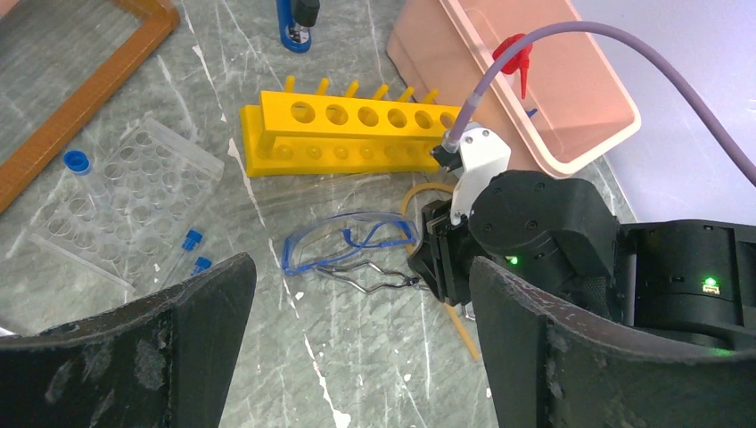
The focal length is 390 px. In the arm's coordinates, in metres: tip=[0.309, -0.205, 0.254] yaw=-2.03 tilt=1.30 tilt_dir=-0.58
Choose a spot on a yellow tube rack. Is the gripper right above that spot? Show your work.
Yellow tube rack: at (313, 134)
Where the gripper would land: (260, 324)
Gap right in the image: about 0.011 m
Gap up in the image: about 0.153 m
Image right, in the arm's axes = (cos(yaw), sin(yaw)) = (cos(-2.03), sin(-2.03)) = (-0.443, -0.896)
Image up, in the arm's axes = (-sin(yaw), cos(yaw)) = (0.896, -0.443)
Move = gap right * image right + gap up * image up = 0.011 * (-0.443, -0.896) + 0.153 * (0.896, -0.443) = (0.132, -0.078) m
New position = tip + move = (0.309, -0.205) + (0.132, -0.078) = (0.441, -0.283) m
Distance to move = sqrt(0.132^2 + (-0.078)^2) = 0.153 m
Lined up (within 0.02 m)? 0.153 >= 0.02, so no
